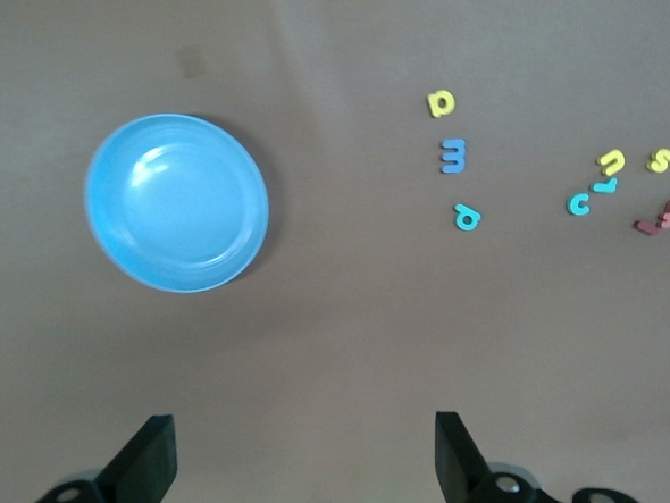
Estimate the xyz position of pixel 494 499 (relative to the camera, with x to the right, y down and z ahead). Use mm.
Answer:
(36, 56, 98)

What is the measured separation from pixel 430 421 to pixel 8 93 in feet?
2.085

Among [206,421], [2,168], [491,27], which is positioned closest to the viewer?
[491,27]

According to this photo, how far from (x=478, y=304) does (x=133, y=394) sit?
45.9 centimetres

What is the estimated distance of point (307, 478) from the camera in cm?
60.9

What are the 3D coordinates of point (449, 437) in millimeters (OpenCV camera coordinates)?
(34, 55, 130)

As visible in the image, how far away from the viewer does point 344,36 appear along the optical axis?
46.1 centimetres

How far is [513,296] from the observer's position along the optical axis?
0.539m

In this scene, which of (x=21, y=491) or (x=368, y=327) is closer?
(x=368, y=327)

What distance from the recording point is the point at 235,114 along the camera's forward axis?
0.481m

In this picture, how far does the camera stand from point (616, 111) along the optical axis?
0.482 meters

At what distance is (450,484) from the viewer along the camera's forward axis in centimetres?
12.7

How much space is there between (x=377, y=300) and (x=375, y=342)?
0.186ft

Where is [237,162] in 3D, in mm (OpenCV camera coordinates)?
(-107, -97, 485)

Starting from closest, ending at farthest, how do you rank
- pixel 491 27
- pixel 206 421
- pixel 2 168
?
pixel 491 27 → pixel 2 168 → pixel 206 421

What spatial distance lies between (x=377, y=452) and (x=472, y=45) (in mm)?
518

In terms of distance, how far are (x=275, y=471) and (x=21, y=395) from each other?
351mm

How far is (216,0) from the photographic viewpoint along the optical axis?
0.451 metres

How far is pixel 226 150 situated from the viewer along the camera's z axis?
481 millimetres

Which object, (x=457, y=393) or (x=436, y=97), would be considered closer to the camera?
(x=436, y=97)

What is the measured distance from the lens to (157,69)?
0.468 meters

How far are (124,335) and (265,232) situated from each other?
9.18 inches

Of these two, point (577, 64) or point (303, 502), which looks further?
point (303, 502)
